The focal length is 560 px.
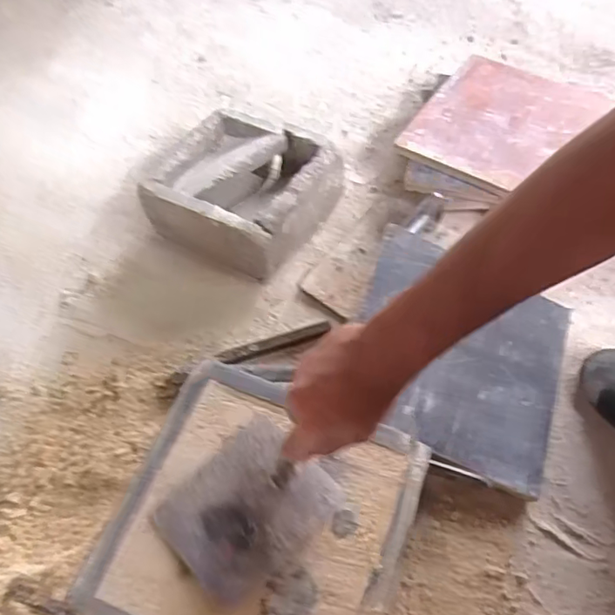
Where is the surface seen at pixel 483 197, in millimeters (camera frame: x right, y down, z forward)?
(238, -148, 751)

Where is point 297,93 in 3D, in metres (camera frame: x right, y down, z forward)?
(-0.017, -0.355, 0.925)

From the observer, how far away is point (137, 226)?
80.0 cm

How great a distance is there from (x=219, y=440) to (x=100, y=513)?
0.567 ft

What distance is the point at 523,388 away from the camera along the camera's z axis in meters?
0.629

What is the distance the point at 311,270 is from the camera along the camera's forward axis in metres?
0.755

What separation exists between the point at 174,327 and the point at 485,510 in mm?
425

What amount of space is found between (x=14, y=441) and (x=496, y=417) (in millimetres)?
545

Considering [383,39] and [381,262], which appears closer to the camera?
[381,262]

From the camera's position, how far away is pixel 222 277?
0.747 meters

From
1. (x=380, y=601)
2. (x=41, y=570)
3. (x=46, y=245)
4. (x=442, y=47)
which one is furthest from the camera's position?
(x=442, y=47)

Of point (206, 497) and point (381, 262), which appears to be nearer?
point (206, 497)

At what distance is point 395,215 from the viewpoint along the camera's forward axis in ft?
2.635

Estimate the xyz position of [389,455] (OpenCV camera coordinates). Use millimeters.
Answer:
(74, 133, 501)

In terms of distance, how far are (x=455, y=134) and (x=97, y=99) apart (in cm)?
58.0

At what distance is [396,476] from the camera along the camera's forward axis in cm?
49.2

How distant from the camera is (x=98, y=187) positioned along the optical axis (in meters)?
0.844

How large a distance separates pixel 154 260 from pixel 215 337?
0.155m

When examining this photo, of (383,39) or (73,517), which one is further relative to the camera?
(383,39)

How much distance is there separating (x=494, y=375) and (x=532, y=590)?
21.6 cm

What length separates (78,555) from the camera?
0.529m

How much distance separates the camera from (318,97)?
36.59 inches

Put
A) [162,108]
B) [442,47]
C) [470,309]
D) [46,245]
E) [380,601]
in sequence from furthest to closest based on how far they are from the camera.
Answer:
[442,47], [162,108], [46,245], [380,601], [470,309]
